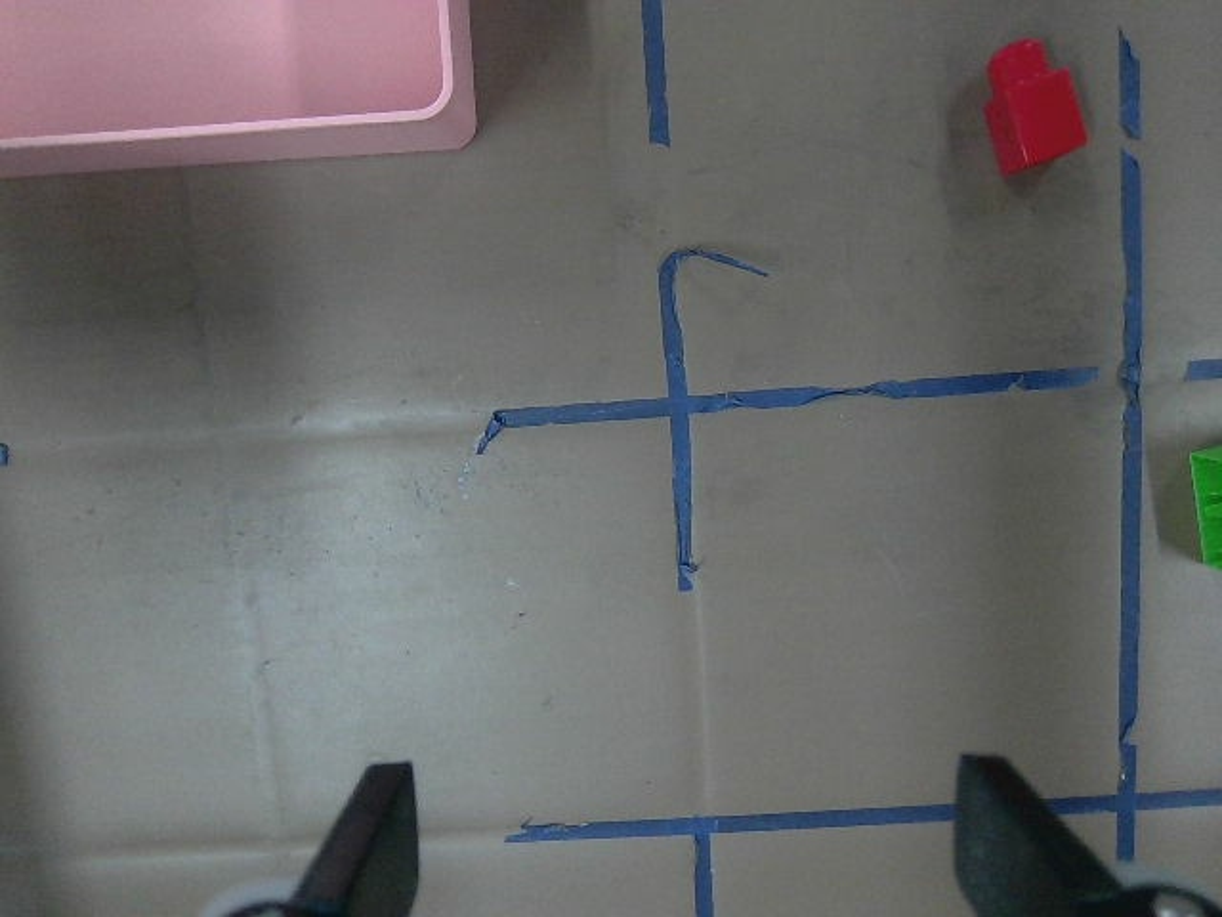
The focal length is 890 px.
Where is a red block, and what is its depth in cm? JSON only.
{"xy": [1033, 113], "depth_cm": 41.7}
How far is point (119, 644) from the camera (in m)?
0.503
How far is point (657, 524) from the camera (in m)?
0.484
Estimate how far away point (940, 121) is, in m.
0.449
